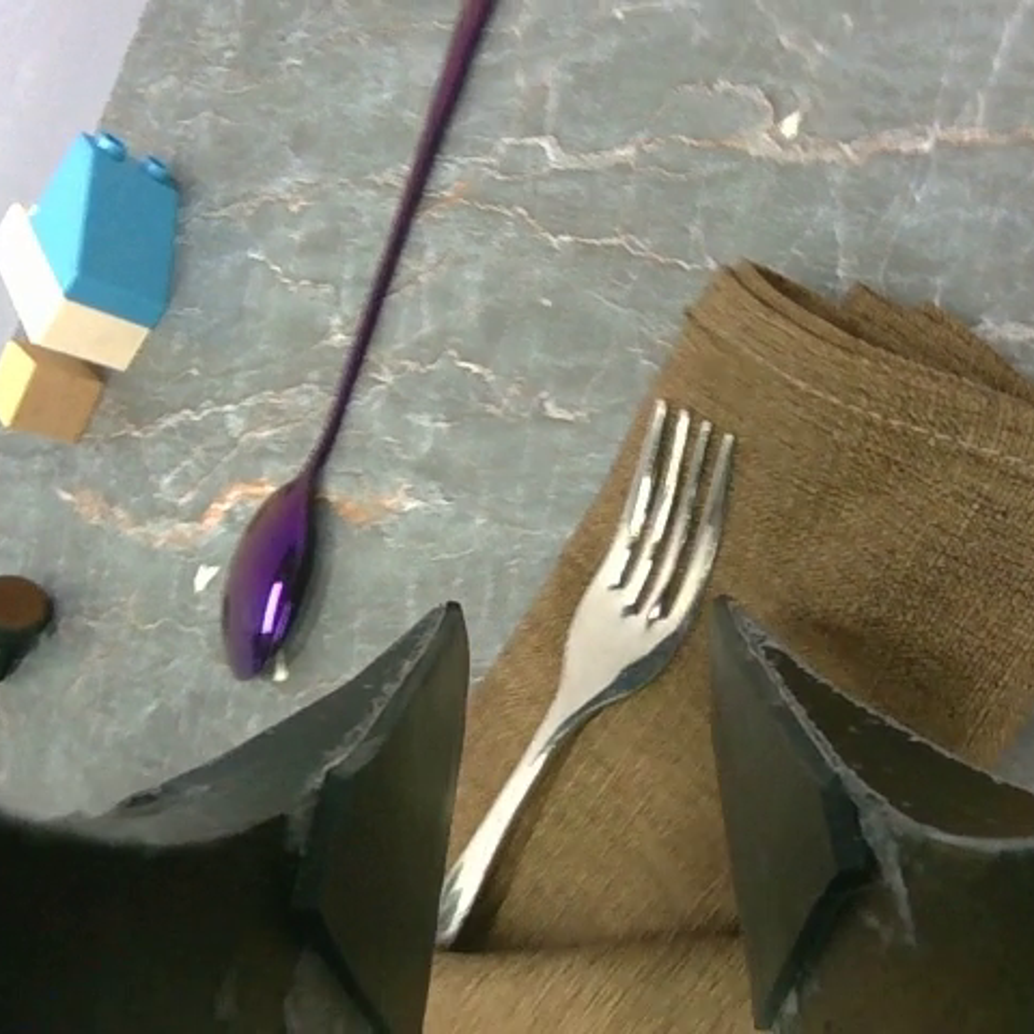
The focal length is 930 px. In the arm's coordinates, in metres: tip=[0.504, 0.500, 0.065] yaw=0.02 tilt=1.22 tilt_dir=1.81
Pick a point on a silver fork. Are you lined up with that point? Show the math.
Silver fork: at (636, 608)
Going straight down, the gripper lands at: (665, 644)
Gap right in the picture ≈ -0.006 m
Gap up in the picture ≈ 0.008 m
Picture right, in the arm's axes = (cos(yaw), sin(yaw)) = (cos(0.02), sin(0.02)) = (1.000, 0.020)
Picture up, in the arm's axes = (-sin(yaw), cos(yaw)) = (-0.020, 1.000)
Move = gap right × picture right + gap up × picture up = -0.006 × (1.000, 0.020) + 0.008 × (-0.020, 1.000) = (-0.006, 0.008) m
Target = tip + move = (0.504, 0.500) + (-0.006, 0.008) = (0.498, 0.508) m
Length of the move = √((-0.006)² + 0.008²) = 0.010 m
Lined up (within 0.02 m)? 0.010 < 0.02, so yes
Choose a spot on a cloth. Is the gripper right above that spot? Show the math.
Cloth: at (946, 522)
Going straight down, the gripper lands at: (665, 644)
Gap right in the picture ≈ 0.054 m
Gap up in the picture ≈ 0.012 m
Picture right, in the arm's axes = (cos(yaw), sin(yaw)) = (cos(0.02), sin(0.02)) = (1.000, 0.020)
Picture up, in the arm's axes = (-sin(yaw), cos(yaw)) = (-0.020, 1.000)
Move = gap right × picture right + gap up × picture up = 0.054 × (1.000, 0.020) + 0.012 × (-0.020, 1.000) = (0.054, 0.013) m
Target = tip + move = (0.504, 0.500) + (0.054, 0.013) = (0.558, 0.513) m
Length of the move = √(0.054² + 0.013²) = 0.056 m
Lined up (within 0.02 m)? 0.056 ≥ 0.02, so no
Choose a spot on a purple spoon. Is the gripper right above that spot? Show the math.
Purple spoon: at (274, 554)
Going straight down, the gripper lands at: (665, 644)
Gap right in the picture ≈ -0.121 m
Gap up in the picture ≈ 0.034 m
Picture right, in the arm's axes = (cos(yaw), sin(yaw)) = (cos(0.02), sin(0.02)) = (1.000, 0.020)
Picture up, in the arm's axes = (-sin(yaw), cos(yaw)) = (-0.020, 1.000)
Move = gap right × picture right + gap up × picture up = -0.121 × (1.000, 0.020) + 0.034 × (-0.020, 1.000) = (-0.122, 0.032) m
Target = tip + move = (0.504, 0.500) + (-0.122, 0.032) = (0.382, 0.532) m
Length of the move = √((-0.122)² + 0.032²) = 0.126 m
Lined up (within 0.02 m)? 0.126 ≥ 0.02, so no
